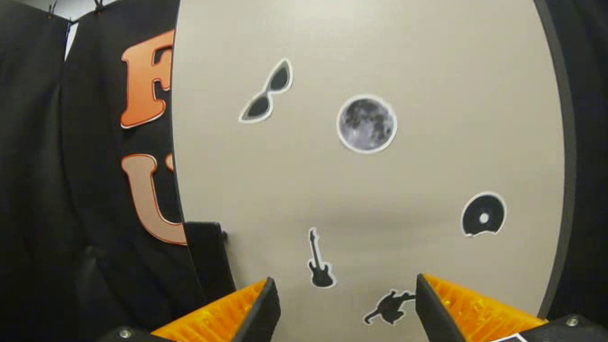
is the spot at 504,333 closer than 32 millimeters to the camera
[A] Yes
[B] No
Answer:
[B] No
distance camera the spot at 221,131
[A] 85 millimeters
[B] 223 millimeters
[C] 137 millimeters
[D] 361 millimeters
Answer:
[B] 223 millimeters
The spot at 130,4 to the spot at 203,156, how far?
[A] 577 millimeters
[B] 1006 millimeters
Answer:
[B] 1006 millimeters
